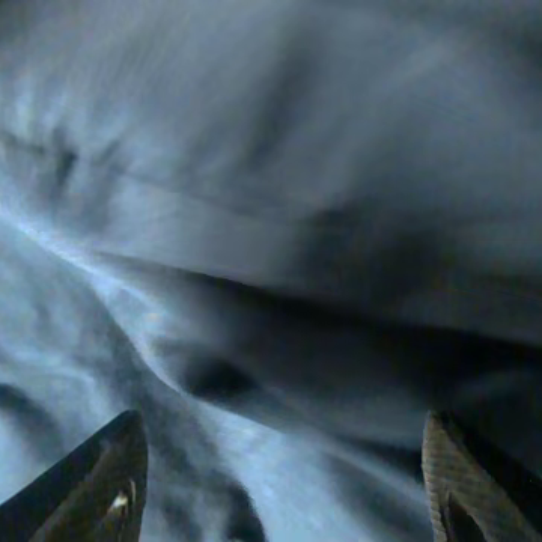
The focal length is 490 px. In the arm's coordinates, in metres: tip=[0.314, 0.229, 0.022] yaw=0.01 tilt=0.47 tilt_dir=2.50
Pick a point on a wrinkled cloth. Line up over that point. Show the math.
Wrinkled cloth: at (255, 226)
Going straight down, the gripper lands at: (329, 388)
Offset right in the picture ≈ -0.021 m
Offset up in the picture ≈ 0.041 m
Picture right, in the arm's axes = (cos(yaw), sin(yaw)) = (cos(0.01), sin(0.01)) = (1.000, 0.010)
Picture up, in the arm's axes = (-sin(yaw), cos(yaw)) = (-0.010, 1.000)
Move = offset right * picture right + offset up * picture up = -0.021 * (1.000, 0.010) + 0.041 * (-0.010, 1.000) = (-0.021, 0.041) m
Target = tip + move = (0.314, 0.229) + (-0.021, 0.041) = (0.293, 0.270) m
Length of the move = sqrt((-0.021)^2 + 0.041^2) = 0.046 m
Lined up before the move (within 0.02 m)? 0.046 >= 0.02, so no
